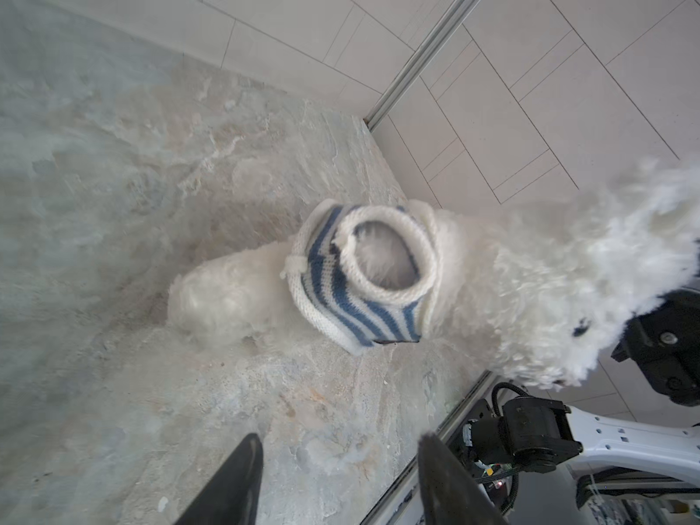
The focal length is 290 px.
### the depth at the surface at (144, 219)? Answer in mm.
Approx. 330 millimetres

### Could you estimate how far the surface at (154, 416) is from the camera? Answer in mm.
Approx. 249 millimetres

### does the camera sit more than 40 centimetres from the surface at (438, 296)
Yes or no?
No

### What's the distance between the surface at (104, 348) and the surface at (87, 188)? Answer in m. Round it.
Approx. 0.17 metres

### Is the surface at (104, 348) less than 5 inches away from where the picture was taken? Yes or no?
No

